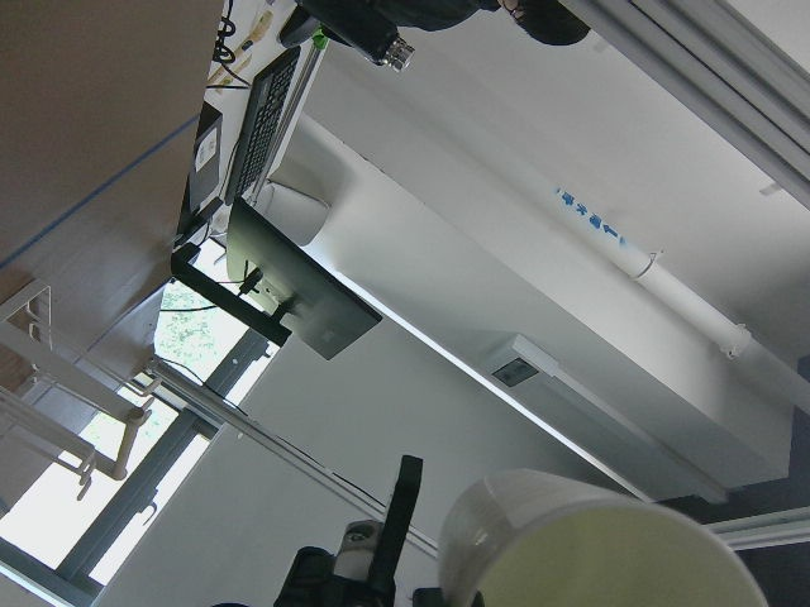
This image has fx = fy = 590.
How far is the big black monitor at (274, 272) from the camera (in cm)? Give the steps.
Real size ≈ 31.1 cm
Endpoints: (227, 233), (355, 339)
Size in pixels = √((355 − 227)² + (339 − 233)²) = 166 px
Depth = focal length × real size ÷ size in pixels = 590 × 31.1 ÷ 166 = 110.5 cm
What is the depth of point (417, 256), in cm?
261.1
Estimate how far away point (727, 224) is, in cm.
261.2
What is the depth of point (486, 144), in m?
2.474
